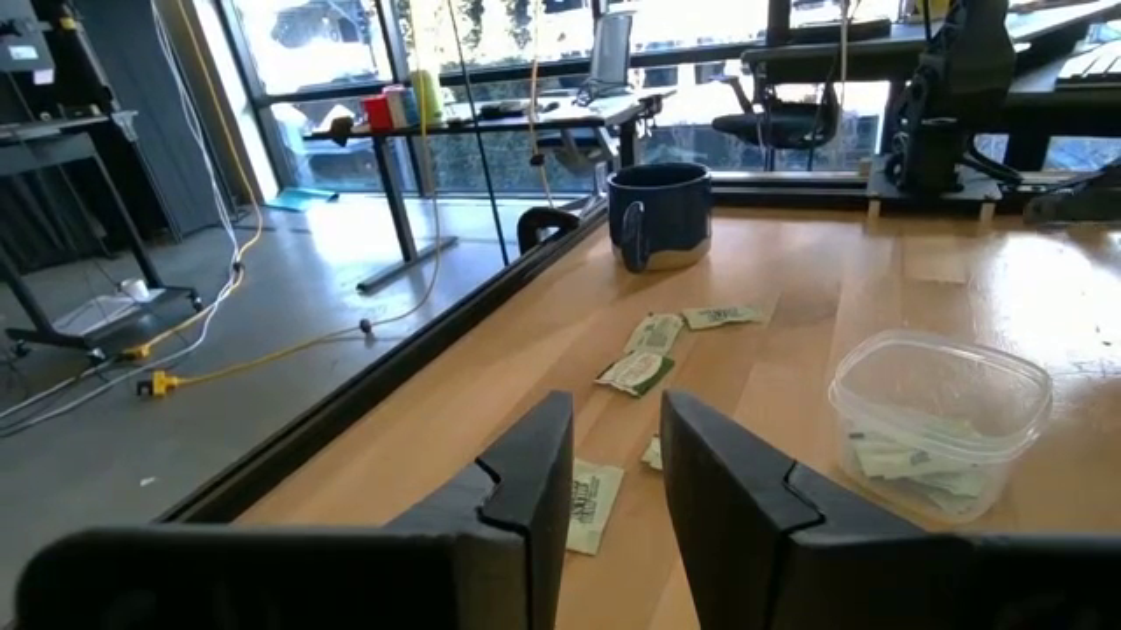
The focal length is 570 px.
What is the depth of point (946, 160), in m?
0.613
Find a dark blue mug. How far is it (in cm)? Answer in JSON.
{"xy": [659, 193], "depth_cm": 53.2}
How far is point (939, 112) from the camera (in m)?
0.579
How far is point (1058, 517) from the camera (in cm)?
26.5
